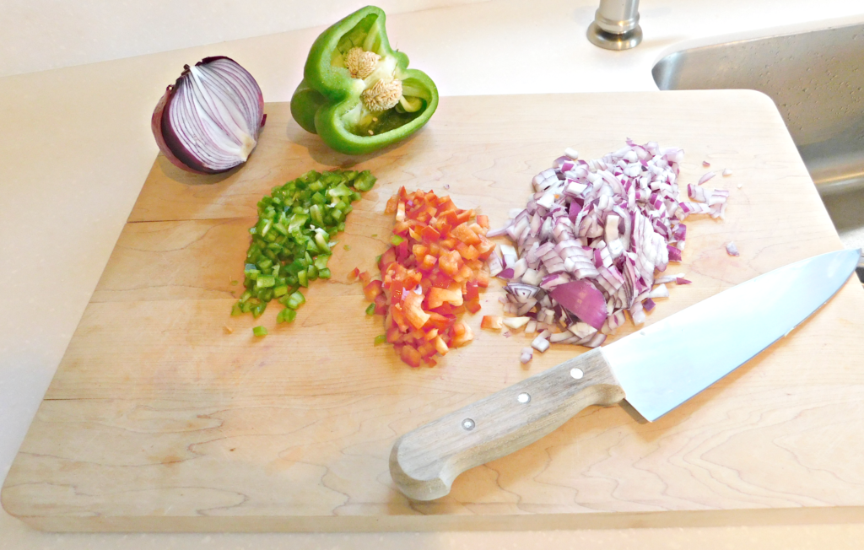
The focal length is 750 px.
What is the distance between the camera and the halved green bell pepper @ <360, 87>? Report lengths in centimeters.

55.8

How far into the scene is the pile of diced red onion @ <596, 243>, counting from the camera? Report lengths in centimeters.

48.9

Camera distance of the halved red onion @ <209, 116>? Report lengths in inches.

21.7

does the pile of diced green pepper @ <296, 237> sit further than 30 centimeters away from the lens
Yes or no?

Yes

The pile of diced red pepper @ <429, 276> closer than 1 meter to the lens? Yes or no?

Yes

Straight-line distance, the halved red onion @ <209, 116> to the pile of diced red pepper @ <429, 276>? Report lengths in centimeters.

20.7

